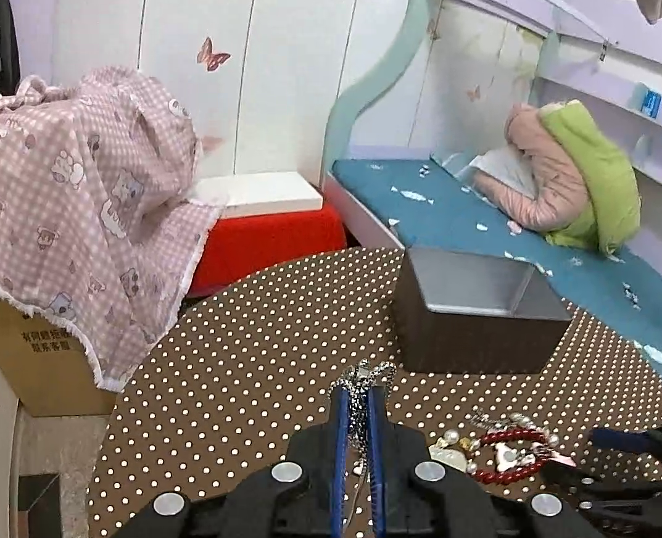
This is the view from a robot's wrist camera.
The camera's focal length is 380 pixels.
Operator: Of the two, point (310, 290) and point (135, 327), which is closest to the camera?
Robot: point (310, 290)
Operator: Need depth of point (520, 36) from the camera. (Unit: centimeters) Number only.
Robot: 150.9
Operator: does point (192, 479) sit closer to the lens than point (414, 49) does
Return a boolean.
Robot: true
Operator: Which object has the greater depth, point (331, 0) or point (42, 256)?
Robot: point (331, 0)
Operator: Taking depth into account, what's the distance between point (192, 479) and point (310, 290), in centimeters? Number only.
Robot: 22.0
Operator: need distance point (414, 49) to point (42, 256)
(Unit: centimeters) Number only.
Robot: 153.5
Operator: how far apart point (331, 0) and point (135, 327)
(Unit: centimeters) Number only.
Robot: 132.0
